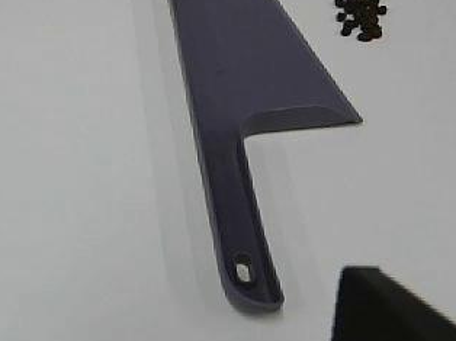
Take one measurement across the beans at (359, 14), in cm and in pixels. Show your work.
Physical size ≈ 3.1 cm
Edge pixels: (339, 12), (380, 17)
Apparent size = sqrt((380 - 339)^2 + (17 - 12)^2) = 41 px
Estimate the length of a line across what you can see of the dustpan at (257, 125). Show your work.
Physical size ≈ 11.1 cm
Edge pixels: (195, 137), (354, 108)
Apparent size = sqrt((354 - 195)^2 + (137 - 108)^2) = 162 px
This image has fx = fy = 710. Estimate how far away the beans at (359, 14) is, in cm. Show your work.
Distance from the camera = focal length * physical size / apparent size = 710 * 3.1 / 41 = 53.7 cm
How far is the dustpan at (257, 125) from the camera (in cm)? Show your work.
Distance from the camera = focal length * physical size / apparent size = 710 * 11.1 / 162 = 48.6 cm
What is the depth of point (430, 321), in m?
0.10
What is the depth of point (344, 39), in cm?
53.7
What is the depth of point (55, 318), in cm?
39.5
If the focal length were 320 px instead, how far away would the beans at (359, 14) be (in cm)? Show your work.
Distance from the camera = focal length * physical size / apparent size = 320 * 3.1 / 41 = 24.2 cm
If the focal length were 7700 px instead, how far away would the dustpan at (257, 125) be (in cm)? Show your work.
Distance from the camera = focal length * physical size / apparent size = 7700 * 11.1 / 162 = 527.6 cm
